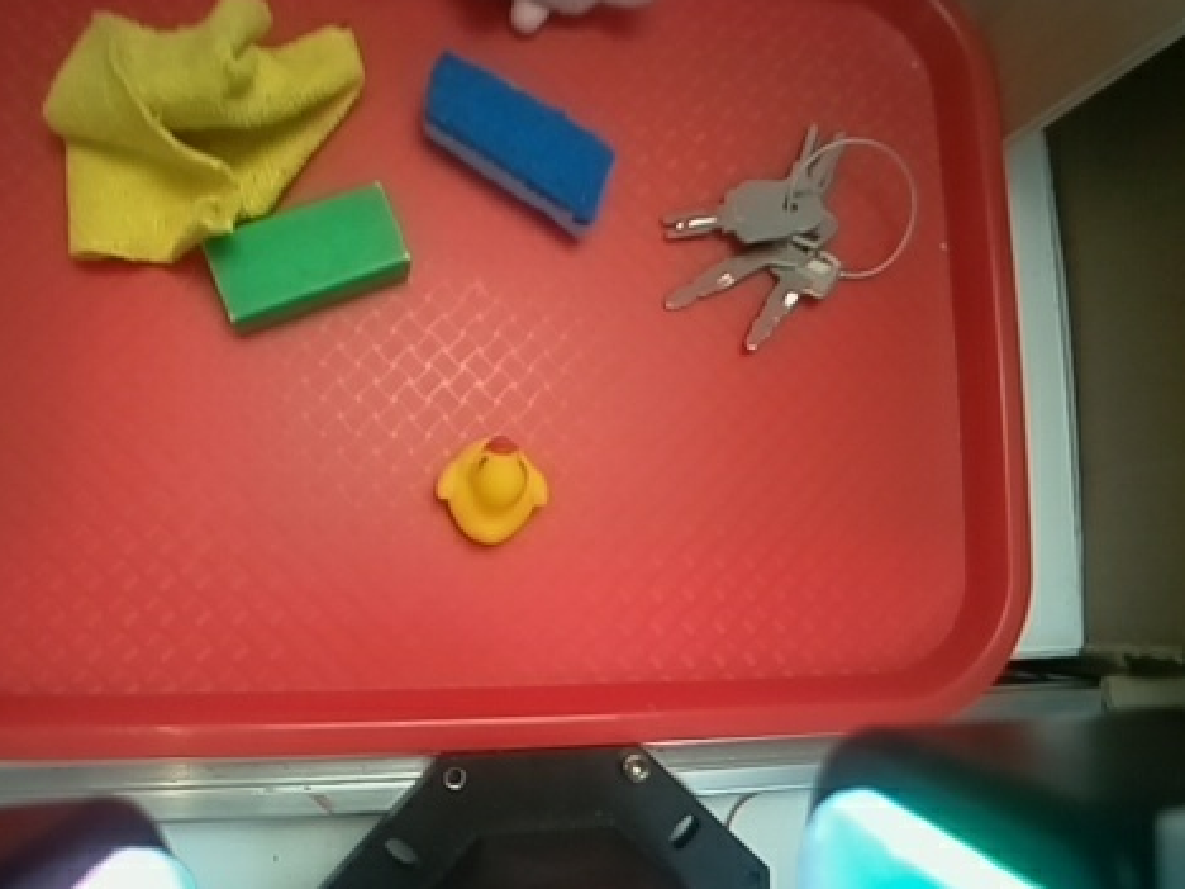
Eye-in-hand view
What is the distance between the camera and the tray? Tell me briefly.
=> It's 257 mm away.
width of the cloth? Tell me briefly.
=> About 62 mm.
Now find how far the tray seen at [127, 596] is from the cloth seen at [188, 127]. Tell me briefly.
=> My estimate is 142 mm.
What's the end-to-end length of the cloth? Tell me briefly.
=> close to 91 mm
